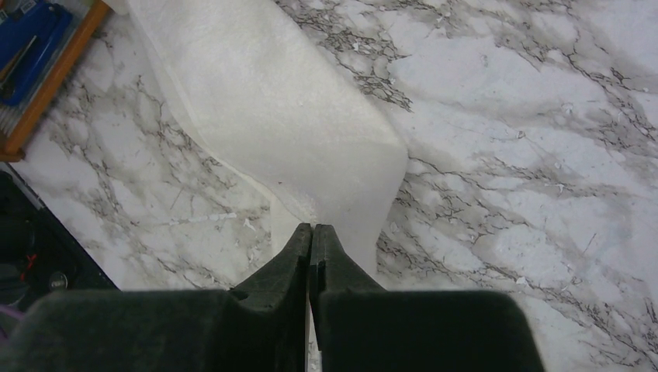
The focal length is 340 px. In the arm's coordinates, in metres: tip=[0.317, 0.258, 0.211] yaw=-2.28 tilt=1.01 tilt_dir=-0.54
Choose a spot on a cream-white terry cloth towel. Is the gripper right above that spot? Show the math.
Cream-white terry cloth towel: at (266, 106)
Spot straight below the gripper: (373, 226)
Offset right in the image ≈ -0.101 m
Offset up in the image ≈ 0.122 m
Image right, in the arm's axes = (cos(yaw), sin(yaw)) = (cos(-2.28), sin(-2.28)) = (-0.651, -0.759)
Image up, in the arm's axes = (-sin(yaw), cos(yaw)) = (0.759, -0.651)
Move = offset right × image right + offset up × image up = -0.101 × (-0.651, -0.759) + 0.122 × (0.759, -0.651) = (0.158, -0.003) m
Goal = tip + move = (0.317, 0.258) + (0.158, -0.003) = (0.475, 0.255) m
Distance to move = √(0.158² + (-0.003)²) = 0.158 m
Lined up (within 0.02 m)? 0.158 ≥ 0.02, so no
